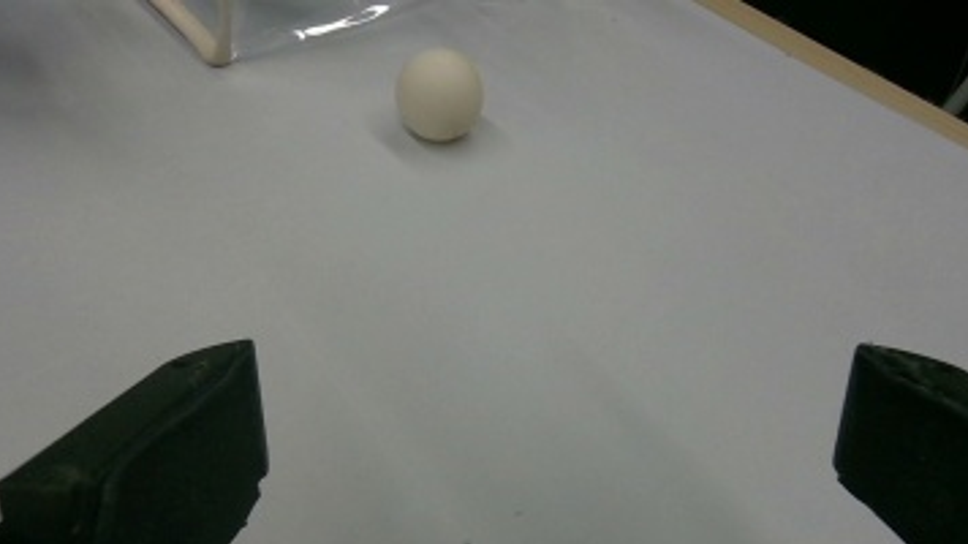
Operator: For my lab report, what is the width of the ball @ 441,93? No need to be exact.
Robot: 0.04 m
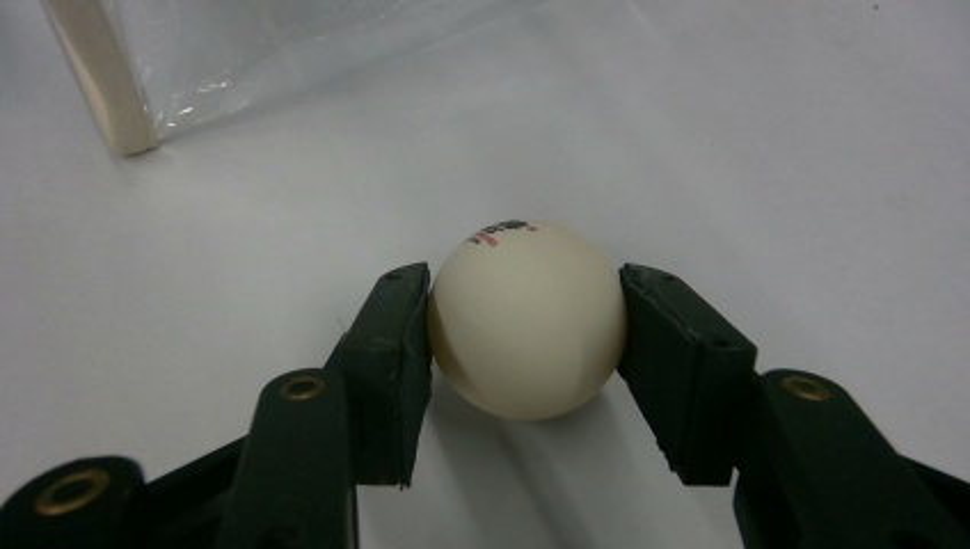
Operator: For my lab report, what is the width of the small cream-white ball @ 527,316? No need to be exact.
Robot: 0.03 m
